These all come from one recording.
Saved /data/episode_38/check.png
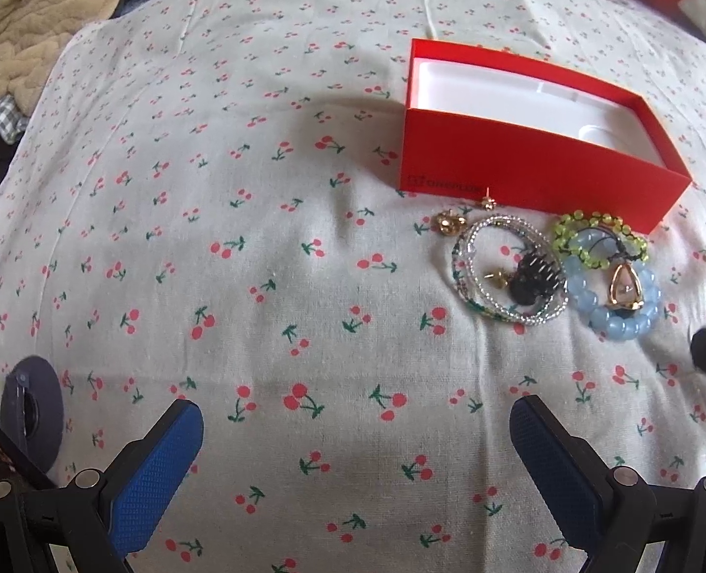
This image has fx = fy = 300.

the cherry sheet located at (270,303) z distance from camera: 17.2 cm
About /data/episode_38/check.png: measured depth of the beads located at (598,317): 15.9 cm
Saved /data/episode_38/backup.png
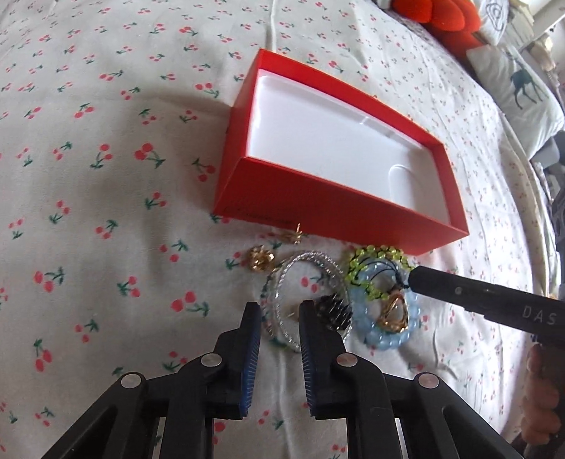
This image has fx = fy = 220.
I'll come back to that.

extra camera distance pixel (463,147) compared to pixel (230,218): 19.4 cm
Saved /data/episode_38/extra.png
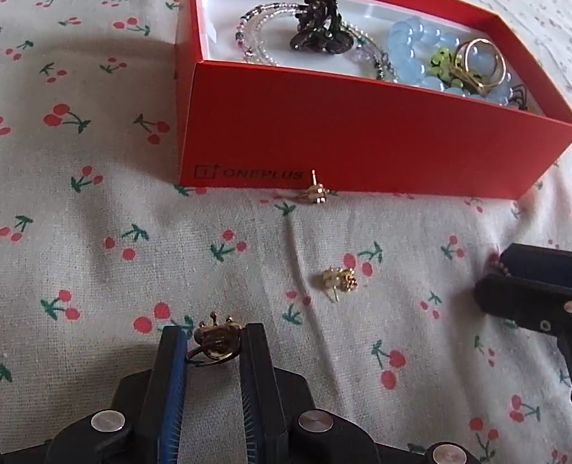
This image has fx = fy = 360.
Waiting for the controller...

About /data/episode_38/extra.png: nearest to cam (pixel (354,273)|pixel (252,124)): pixel (252,124)
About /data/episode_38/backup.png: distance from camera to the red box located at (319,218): 15.1 cm
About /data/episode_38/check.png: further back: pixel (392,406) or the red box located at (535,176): the red box located at (535,176)
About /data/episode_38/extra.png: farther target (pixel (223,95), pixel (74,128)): pixel (74,128)
